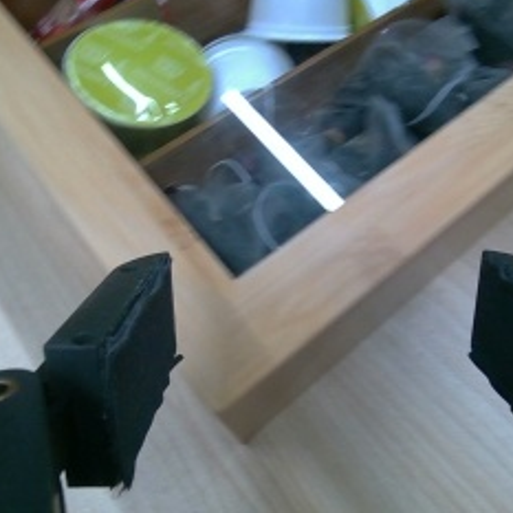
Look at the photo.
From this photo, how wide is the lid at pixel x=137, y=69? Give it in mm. Roughly 52mm
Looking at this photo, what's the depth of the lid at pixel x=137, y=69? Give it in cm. Roughly 17.6cm
